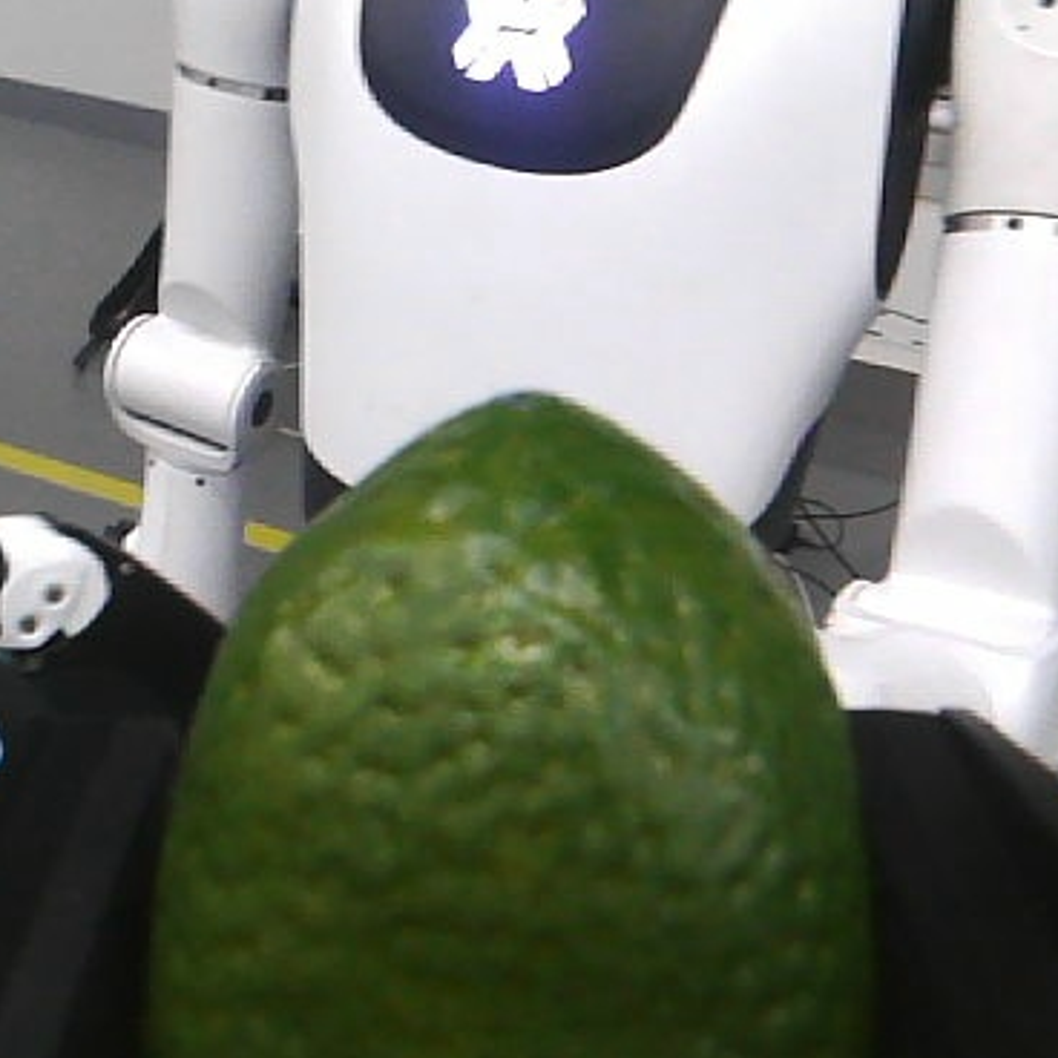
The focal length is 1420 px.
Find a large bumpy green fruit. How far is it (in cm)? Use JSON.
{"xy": [510, 895], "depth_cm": 8.9}
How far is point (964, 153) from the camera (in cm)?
59.9
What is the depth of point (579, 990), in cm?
8.9
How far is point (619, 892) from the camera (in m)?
0.09
